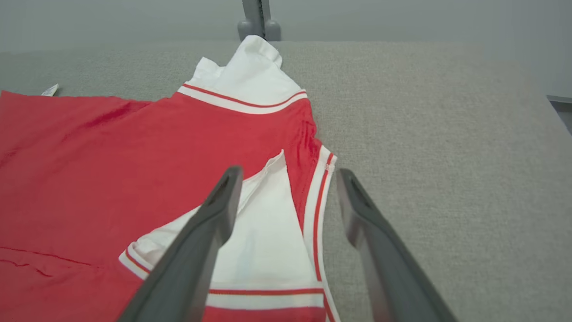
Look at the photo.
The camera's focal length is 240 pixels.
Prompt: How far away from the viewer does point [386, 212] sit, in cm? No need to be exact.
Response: approx. 20 centimeters

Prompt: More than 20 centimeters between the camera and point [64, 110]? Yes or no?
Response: yes

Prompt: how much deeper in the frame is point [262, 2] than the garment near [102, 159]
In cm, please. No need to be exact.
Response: approx. 30 centimeters

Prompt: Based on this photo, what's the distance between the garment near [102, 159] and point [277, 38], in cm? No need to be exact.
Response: approx. 51 centimeters

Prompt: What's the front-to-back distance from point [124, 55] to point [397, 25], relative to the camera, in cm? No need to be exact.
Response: approx. 19 centimeters

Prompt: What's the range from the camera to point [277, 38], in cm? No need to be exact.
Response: approx. 61 centimeters

